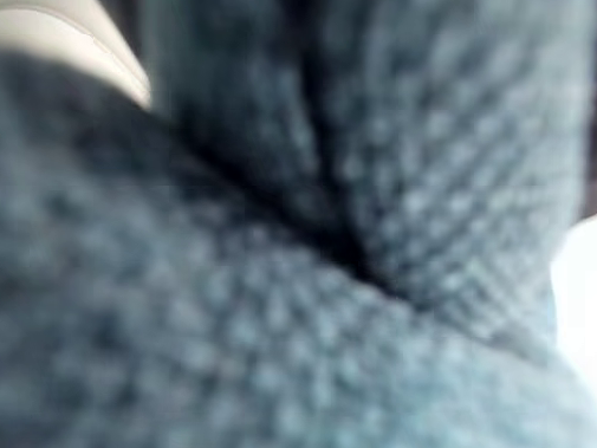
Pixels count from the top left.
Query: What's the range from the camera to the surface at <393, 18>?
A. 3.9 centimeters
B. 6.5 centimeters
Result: A
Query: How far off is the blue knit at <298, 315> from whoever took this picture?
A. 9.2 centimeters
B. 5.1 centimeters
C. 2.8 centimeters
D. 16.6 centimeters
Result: B
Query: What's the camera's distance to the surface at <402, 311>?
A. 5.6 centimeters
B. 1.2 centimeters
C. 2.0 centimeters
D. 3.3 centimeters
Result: A
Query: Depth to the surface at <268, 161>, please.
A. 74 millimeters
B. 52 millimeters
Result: B
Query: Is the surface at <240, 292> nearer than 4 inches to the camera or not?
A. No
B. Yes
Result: B
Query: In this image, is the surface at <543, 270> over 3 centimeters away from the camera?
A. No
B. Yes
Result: B
